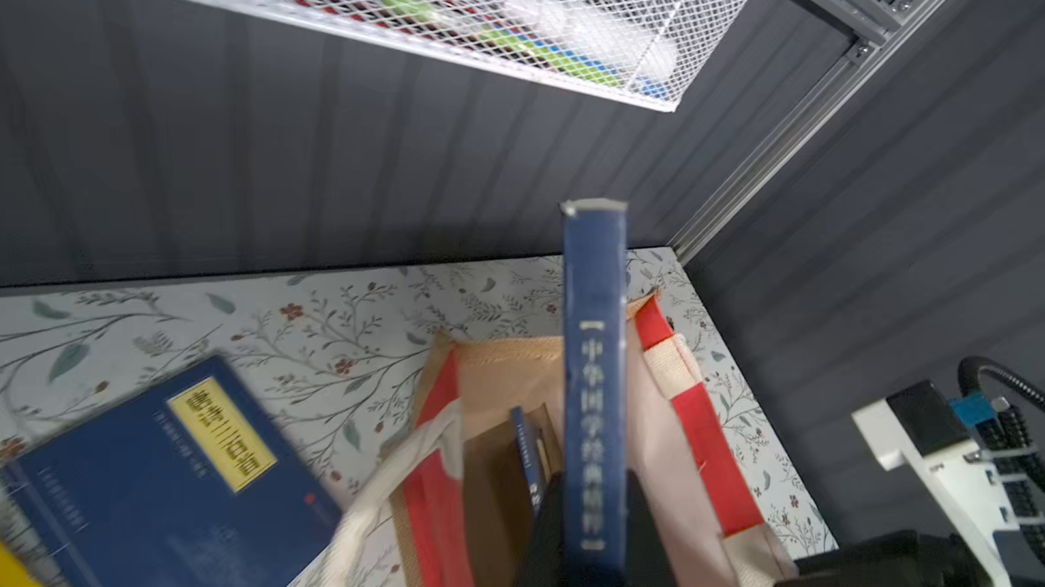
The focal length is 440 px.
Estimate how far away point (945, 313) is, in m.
0.53
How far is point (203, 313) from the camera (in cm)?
40.9
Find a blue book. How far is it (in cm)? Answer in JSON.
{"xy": [592, 217], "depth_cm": 5.9}
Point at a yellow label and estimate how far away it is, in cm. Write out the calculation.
Location: (205, 410)
Opposite edges: (188, 388), (256, 478)
Apparent size = sqrt((256 - 188)^2 + (478 - 388)^2) = 113 px
Physical size: about 9.2 cm
Distance = focal length * physical size / apparent size = 440 * 9.2 / 113 = 35.8 cm
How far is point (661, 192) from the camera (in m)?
0.68
